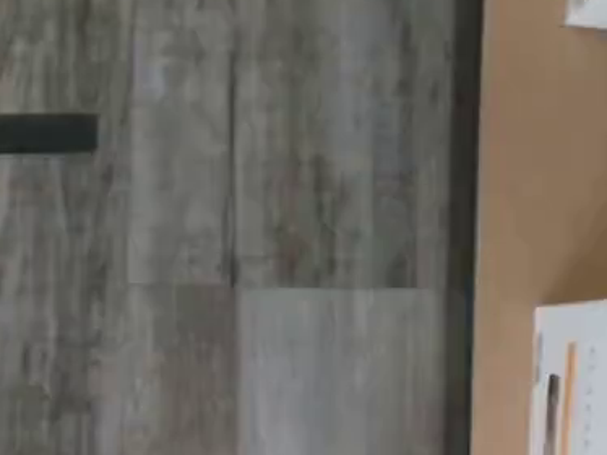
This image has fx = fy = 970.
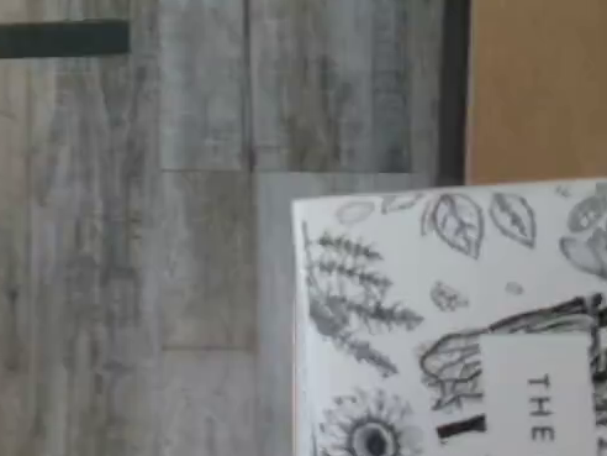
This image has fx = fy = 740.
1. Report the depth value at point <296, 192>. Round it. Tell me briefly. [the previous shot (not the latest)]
The camera depth at point <296, 192> is 46 cm.
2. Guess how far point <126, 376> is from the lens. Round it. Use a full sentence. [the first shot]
The estimated depth of point <126, 376> from the camera is 45 cm.
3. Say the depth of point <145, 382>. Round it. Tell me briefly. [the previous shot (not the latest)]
Along the camera's viewing axis, point <145, 382> is 45 cm out.
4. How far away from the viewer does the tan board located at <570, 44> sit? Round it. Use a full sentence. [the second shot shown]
Looking through the camera, the tan board located at <570, 44> is about 32 cm away.
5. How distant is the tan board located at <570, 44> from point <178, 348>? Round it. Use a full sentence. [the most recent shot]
Point <178, 348> and the tan board located at <570, 44> sit about 25 cm from each other.
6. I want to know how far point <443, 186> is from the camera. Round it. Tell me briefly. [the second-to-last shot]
Looking through the camera, point <443, 186> is about 46 cm away.
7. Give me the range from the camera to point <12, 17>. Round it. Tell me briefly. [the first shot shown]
Along the camera's viewing axis, point <12, 17> is 47 cm out.
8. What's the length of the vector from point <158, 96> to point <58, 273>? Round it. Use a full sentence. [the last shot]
In the real scene, point <158, 96> and point <58, 273> are separated by 11 cm, point to point.
